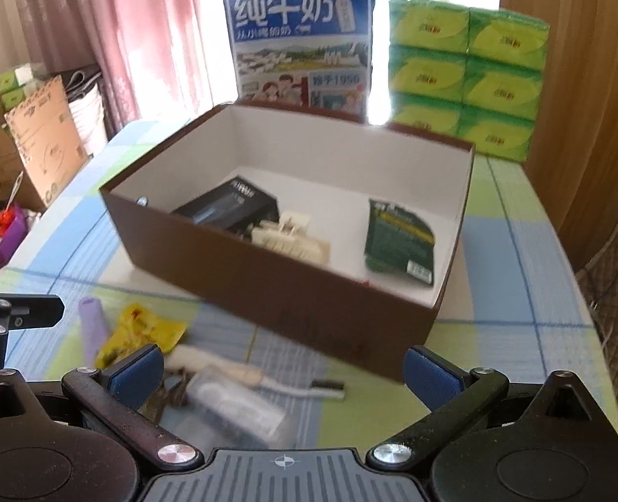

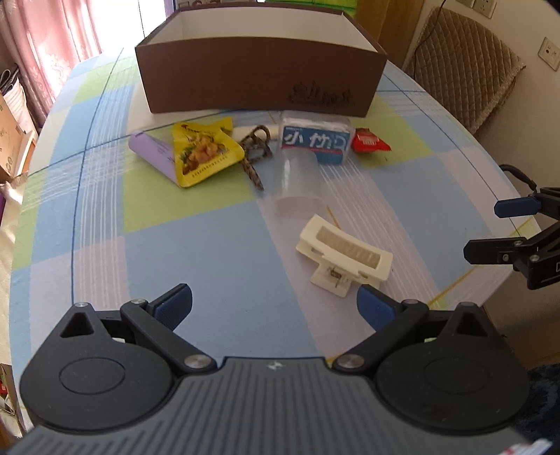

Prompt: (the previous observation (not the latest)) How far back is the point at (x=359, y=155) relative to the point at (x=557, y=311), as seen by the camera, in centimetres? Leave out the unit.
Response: 10.6

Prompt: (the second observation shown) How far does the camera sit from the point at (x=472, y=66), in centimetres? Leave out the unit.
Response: 55.9

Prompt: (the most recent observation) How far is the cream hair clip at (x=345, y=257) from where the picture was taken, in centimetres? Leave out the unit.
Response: 21.2

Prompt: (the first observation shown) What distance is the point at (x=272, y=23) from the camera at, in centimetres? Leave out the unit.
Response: 45.5

